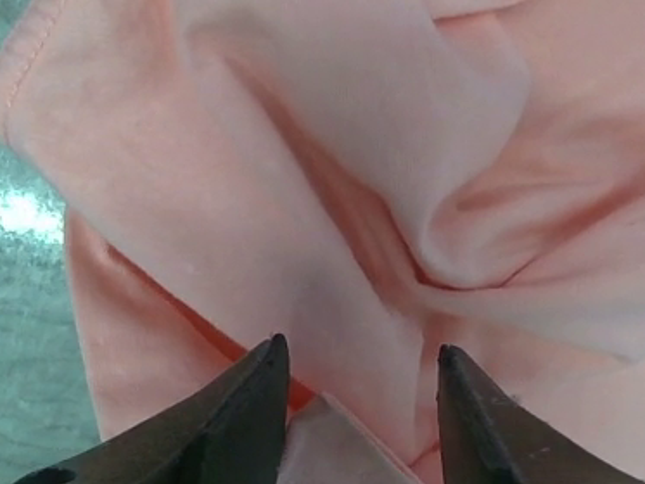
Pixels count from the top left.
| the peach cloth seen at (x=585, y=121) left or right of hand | Right. |
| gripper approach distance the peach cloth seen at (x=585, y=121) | 9.4 centimeters. |
